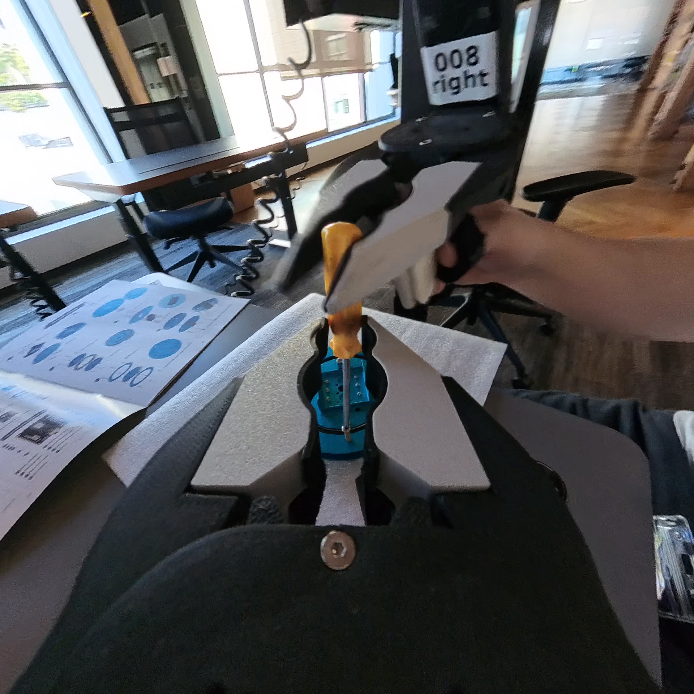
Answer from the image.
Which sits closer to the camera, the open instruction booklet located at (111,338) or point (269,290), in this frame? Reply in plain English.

the open instruction booklet located at (111,338)

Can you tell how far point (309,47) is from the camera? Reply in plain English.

Depth: 355cm.

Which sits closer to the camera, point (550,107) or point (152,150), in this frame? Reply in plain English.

Looks like point (152,150).

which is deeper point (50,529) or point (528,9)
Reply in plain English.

Point (528,9) is more distant.

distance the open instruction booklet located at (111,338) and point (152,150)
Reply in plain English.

It comes to 207cm.

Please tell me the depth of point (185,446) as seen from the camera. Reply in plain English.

It's about 7cm away.

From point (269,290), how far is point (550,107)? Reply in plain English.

555cm or so.

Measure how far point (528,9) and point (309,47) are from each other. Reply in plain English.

It comes to 376cm.

